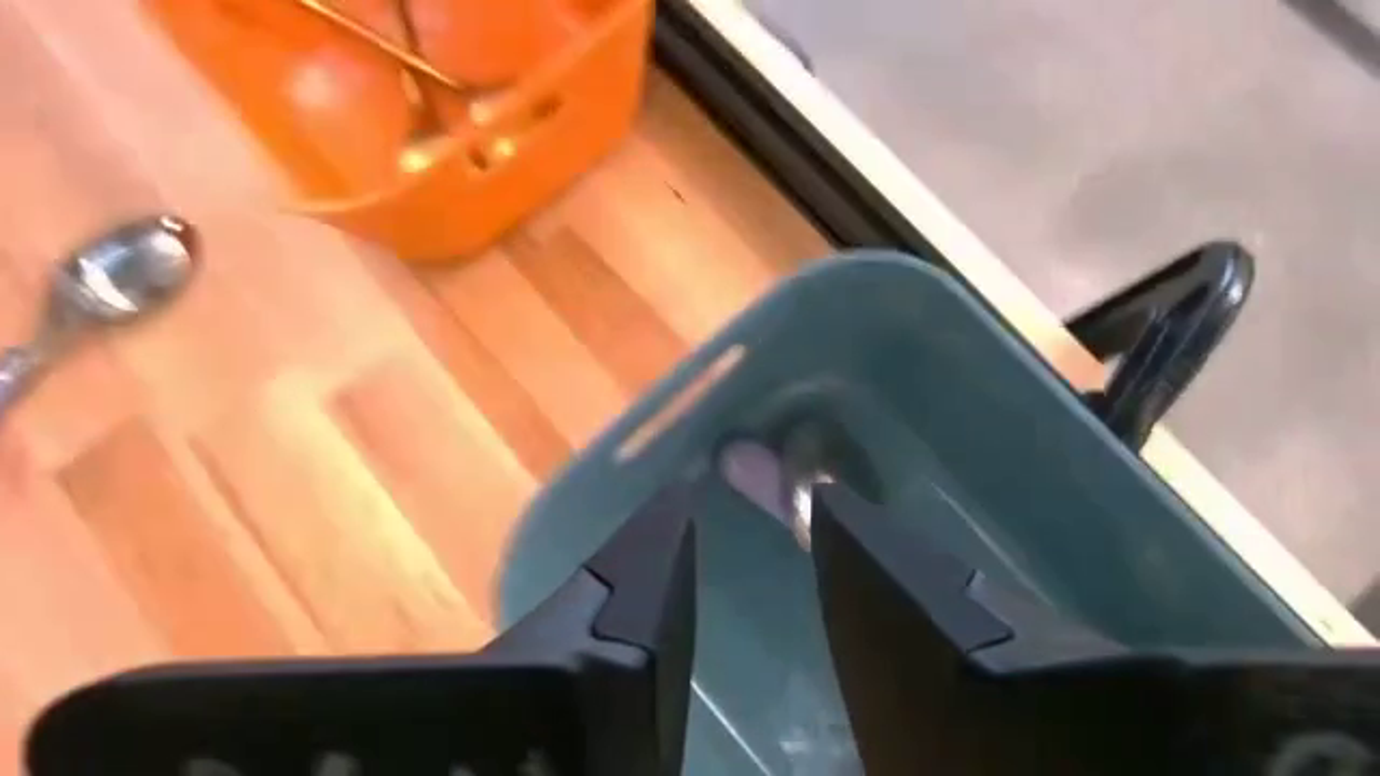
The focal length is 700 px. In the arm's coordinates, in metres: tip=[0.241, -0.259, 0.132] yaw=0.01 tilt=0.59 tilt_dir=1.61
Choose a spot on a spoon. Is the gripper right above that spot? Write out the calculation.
Spoon: pixel (121, 276)
Going straight down, the gripper lands at: (742, 530)
Offset right in the picture ≈ -0.235 m
Offset up in the picture ≈ 0.093 m
Picture right, in the arm's axes = (cos(yaw), sin(yaw)) = (cos(0.01), sin(0.01)) = (1.000, 0.010)
Picture up, in the arm's axes = (-sin(yaw), cos(yaw)) = (-0.010, 1.000)
Move = offset right × picture right + offset up × picture up = -0.235 × (1.000, 0.010) + 0.093 × (-0.010, 1.000) = (-0.236, 0.091) m
Target = tip + move = (0.241, -0.259) + (-0.236, 0.091) = (0.005, -0.168) m
Length of the move = √((-0.236)² + 0.091²) = 0.253 m
Lined up (within 0.02 m)? 0.253 ≥ 0.02, so no
